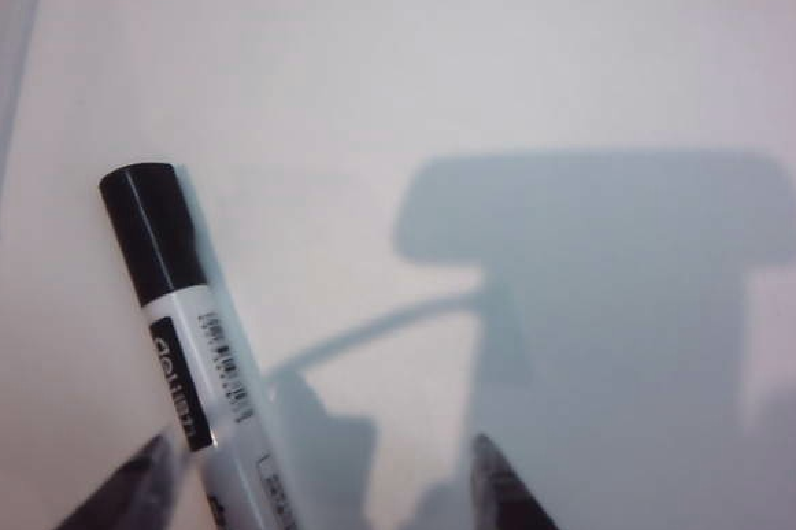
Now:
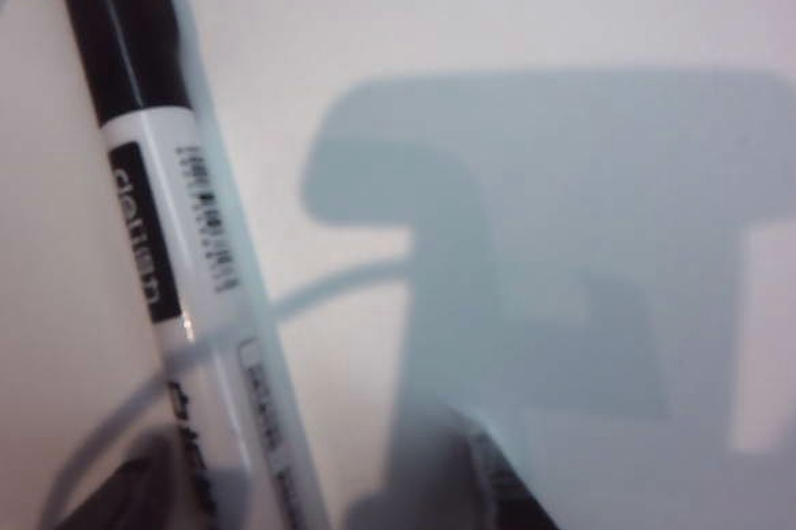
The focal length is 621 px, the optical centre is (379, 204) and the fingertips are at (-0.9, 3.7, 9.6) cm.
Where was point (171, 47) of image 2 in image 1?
[189, 240]
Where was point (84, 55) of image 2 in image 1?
[127, 257]
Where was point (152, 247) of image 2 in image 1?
[186, 393]
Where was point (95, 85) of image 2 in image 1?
[136, 279]
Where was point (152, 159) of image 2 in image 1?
[182, 326]
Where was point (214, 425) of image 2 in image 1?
[244, 525]
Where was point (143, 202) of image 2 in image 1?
[177, 360]
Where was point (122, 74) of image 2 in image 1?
[157, 267]
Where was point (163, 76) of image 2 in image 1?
[185, 263]
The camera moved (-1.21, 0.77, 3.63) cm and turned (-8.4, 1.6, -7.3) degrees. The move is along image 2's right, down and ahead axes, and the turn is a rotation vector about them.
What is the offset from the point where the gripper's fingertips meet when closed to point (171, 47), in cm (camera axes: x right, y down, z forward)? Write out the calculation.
In image 1: (189, 240)
Lens distortion: small
Without the rotation = (189, 240) rotated by (8.4, -1.6, 7.3) degrees = (172, 123)
Parallax in y = 123 − 47 = 76 px
Pixels from centre = 123 − 204 = -81 px
Depth = (focal length × move down − pixels from centre × move ahead) ÷ parallax = (621 × 0.77 − (-81) × 3.63) ÷ 76 = (478.17 − (-294.03)) ÷ 76 = 772.2 ÷ 76 = 10.2 cm
Right of the camera = (x − centre x) × depth ÷ focal length = (171 − 379) × 10.2 ÷ 621 = -3.4 cm
Down from the camera = (y − centre y) × depth ÷ focal length = (47 − 204) × 10.2 ÷ 621 = -2.6 cm
From the fingertips = (right, down, depth) − fingertips = (-3.4, -2.6, 10.2) − (-0.9, 3.7, 9.6) = (-2.5, -6.3, 0.6) cm
Between the fingers? no
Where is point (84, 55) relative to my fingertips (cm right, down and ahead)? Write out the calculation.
In image 1: (127, 257)
Lens distortion: small
Without the rotation = (127, 257) rotated by (8.4, -1.6, 7.3) degrees = (107, 132)
Parallax in y = 132 − 55 = 77 px
Pixels from centre = 132 − 204 = -72 px
Depth = (focal length × move down − pixels from centre × move ahead) ÷ parallax = (621 × 0.77 − (-72) × 3.63) ÷ 77 = (478.17 − (-261.36)) ÷ 77 = 739.53 ÷ 77 = 9.6 cm
Right of the camera = (x − centre x) × depth ÷ focal length = (84 − 379) × 9.6 ÷ 621 = -4.6 cm
Down from the camera = (y − centre y) × depth ÷ focal length = (55 − 204) × 9.6 ÷ 621 = -2.3 cm
From the fingertips = (right, down, depth) − fingertips = (-4.6, -2.3, 9.6) − (-0.9, 3.7, 9.6) = (-3.7, -6.0, 0.0) cm
Between the fingers? no
